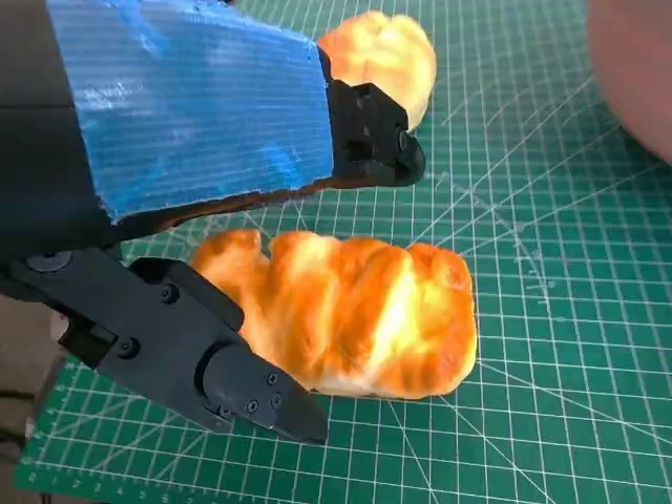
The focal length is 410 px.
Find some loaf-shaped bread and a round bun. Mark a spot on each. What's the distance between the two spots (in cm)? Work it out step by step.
Loaf-shaped bread: at (357, 316), depth ≈ 13.8 cm
Round bun: at (382, 53), depth ≈ 20.6 cm
Gap in the image plane ≈ 12.3 cm
Depth gap = 20.6 - 13.8 = 6.8 cm
Distance = √(gap in the image plane² + depth gap²) = √(12.3² + 6.8²) = 14.1 cm
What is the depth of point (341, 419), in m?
0.160
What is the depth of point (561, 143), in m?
0.219
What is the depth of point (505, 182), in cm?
21.0
